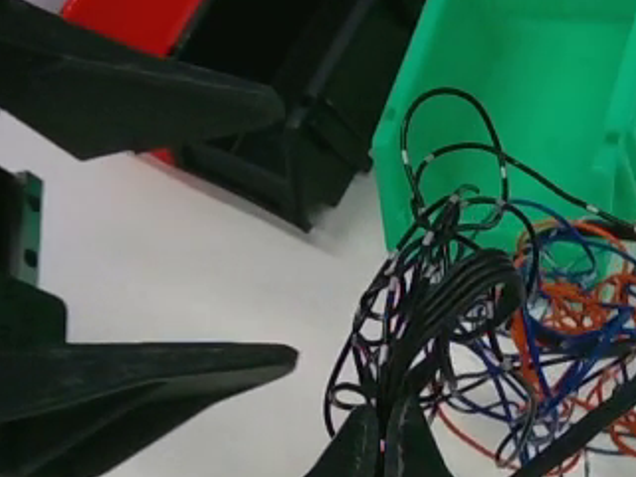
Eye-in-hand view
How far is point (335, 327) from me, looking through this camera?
It's roughly 17.8 inches from the lens.
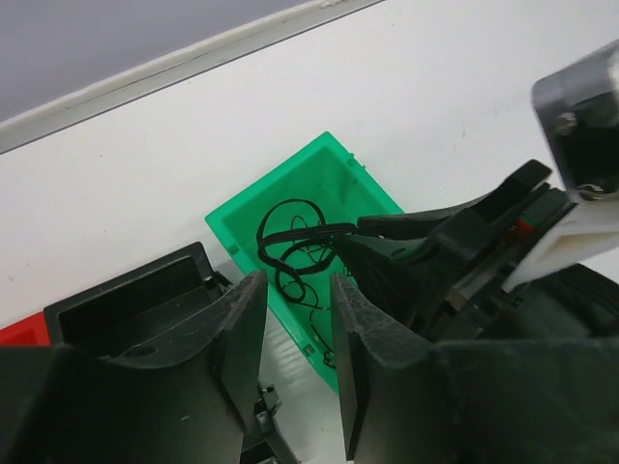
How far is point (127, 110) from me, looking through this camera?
It's roughly 16.1 inches from the lens.
